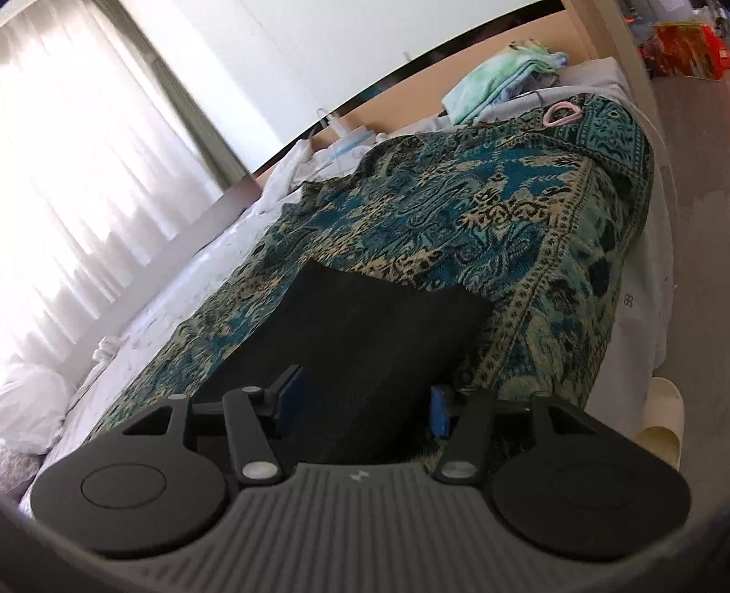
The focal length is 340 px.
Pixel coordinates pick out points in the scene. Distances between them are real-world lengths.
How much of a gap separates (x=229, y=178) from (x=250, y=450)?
71.15 inches

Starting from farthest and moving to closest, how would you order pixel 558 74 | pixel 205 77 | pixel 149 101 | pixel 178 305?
pixel 149 101, pixel 205 77, pixel 178 305, pixel 558 74

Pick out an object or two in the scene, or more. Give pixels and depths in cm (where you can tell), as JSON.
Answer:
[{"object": "bedspread", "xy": [456, 205], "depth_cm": 25.3}, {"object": "pants", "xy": [374, 329]}, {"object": "pale slipper", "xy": [662, 424]}, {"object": "pink ring", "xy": [561, 112]}, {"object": "floor", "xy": [698, 183]}]

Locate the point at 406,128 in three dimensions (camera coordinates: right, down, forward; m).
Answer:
(0.105, -0.380, 0.733)

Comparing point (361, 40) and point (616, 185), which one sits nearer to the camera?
point (616, 185)

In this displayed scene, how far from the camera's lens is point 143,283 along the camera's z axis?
1433mm

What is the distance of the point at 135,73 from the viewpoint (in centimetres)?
125.0

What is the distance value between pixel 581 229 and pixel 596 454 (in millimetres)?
144

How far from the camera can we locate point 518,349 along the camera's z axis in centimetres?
12.9

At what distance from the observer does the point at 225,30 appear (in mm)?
863

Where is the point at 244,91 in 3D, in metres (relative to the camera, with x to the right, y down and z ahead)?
(-0.441, -0.752, 1.076)

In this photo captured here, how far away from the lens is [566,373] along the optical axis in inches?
4.70

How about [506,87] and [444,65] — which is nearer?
[506,87]

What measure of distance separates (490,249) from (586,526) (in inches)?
6.59

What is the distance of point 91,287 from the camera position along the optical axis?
1267 millimetres

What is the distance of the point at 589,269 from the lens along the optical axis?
145mm

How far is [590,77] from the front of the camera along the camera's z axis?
311mm

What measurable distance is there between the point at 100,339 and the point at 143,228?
0.592 m
